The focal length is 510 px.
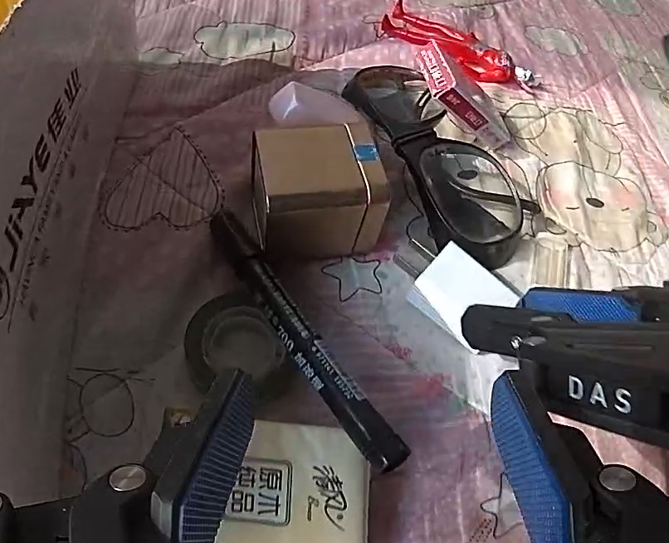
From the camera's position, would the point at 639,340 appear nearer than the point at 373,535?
Yes

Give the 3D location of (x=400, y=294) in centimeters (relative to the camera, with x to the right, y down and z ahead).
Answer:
(3.0, 1.1, 23.4)

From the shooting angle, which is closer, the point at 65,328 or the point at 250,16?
the point at 65,328

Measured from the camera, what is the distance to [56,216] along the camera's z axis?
0.176 metres

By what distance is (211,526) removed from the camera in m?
0.085

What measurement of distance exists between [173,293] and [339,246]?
3.03 inches

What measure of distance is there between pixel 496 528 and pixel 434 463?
0.039 metres

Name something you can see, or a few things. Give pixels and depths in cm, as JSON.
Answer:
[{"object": "tissue pack", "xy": [290, 504], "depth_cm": 15.8}, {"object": "black marker", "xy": [305, 338], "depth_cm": 18.6}]

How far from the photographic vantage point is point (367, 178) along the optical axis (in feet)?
0.681

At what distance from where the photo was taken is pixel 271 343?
209 millimetres

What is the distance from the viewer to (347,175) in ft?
0.679

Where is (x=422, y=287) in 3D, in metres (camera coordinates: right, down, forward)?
(0.040, 0.007, 0.227)

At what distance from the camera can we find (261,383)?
20.1 centimetres

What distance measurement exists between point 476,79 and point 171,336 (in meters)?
0.260

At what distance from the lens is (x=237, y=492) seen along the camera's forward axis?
0.157m

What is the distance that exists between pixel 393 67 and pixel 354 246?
147 mm

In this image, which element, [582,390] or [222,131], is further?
[222,131]

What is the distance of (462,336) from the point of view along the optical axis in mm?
222
